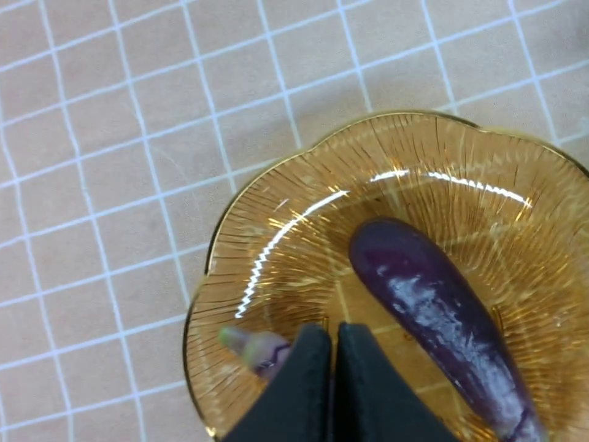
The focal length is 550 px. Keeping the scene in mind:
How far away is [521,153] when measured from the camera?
0.285m

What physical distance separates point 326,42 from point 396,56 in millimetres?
44

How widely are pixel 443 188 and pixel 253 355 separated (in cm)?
14.1

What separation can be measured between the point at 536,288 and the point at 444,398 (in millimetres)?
81

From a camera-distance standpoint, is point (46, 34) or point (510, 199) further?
point (46, 34)

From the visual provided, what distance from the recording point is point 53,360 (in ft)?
1.177

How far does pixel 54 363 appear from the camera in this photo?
35.8 centimetres

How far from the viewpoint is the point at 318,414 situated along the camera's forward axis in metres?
0.083

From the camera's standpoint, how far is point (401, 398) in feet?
0.279

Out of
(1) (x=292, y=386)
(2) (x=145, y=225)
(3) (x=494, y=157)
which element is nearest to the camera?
(1) (x=292, y=386)

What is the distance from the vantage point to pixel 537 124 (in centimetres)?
31.7

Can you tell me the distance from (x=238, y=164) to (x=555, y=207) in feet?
0.604

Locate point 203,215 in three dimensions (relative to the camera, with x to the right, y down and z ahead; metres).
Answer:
(-0.056, -0.004, 0.345)

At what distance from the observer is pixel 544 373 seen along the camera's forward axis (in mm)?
302

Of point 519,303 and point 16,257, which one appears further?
point 16,257

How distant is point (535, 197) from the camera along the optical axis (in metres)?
0.297

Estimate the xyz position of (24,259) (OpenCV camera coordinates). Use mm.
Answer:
(-173, 25, 366)

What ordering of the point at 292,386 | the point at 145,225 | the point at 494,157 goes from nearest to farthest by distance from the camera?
the point at 292,386, the point at 494,157, the point at 145,225

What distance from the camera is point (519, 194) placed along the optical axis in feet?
0.982

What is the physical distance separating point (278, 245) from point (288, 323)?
4.7 centimetres

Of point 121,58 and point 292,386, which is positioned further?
point 121,58

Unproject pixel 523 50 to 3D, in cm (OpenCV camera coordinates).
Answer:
(13.4, -10.0, 32.2)

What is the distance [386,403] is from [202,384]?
238mm
